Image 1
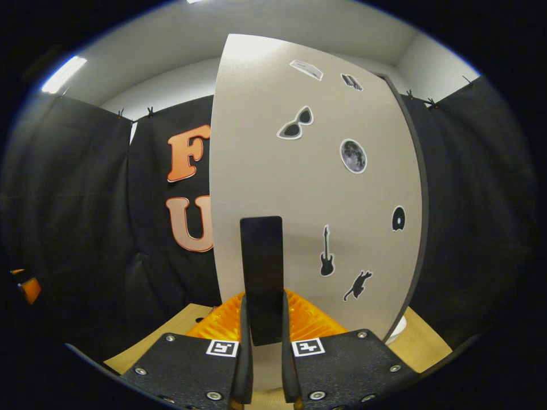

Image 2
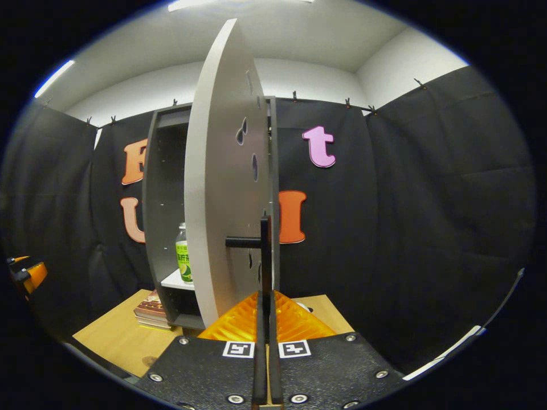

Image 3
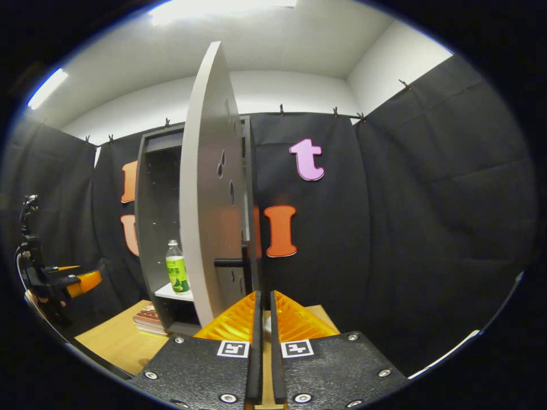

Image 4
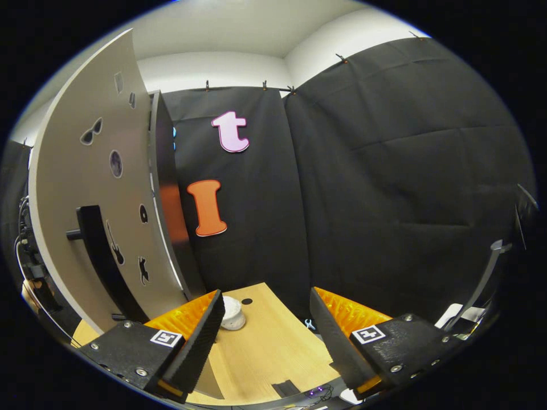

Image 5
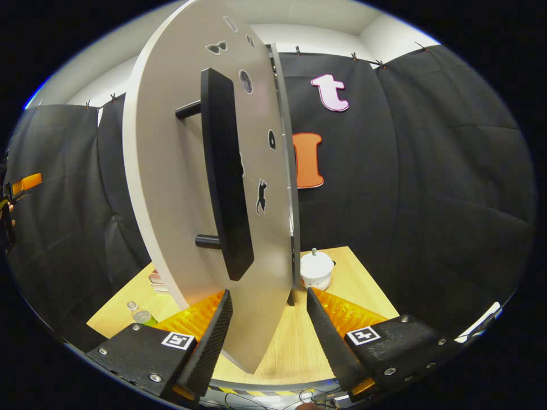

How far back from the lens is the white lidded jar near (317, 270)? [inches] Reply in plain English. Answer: The depth of the white lidded jar near (317, 270) is 22 inches.
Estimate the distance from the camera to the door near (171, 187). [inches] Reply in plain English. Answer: The door near (171, 187) appears at a camera distance of 4 inches.
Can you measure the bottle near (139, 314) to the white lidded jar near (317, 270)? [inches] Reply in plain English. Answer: Measured point to point, the bottle near (139, 314) and the white lidded jar near (317, 270) are 23 inches apart.
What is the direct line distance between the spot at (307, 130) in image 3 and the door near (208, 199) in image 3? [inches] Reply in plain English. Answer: The distance from the spot at (307, 130) in image 3 to the door near (208, 199) in image 3 is 47 inches.
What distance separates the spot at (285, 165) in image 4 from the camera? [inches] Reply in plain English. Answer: The picture puts the spot at (285, 165) in image 4 at a depth of 41 inches.
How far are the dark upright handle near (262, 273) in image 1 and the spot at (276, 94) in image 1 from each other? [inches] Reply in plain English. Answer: distance from the dark upright handle near (262, 273) in image 1 to the spot at (276, 94) in image 1 is roughly 9 inches
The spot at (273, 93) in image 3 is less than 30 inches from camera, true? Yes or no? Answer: no
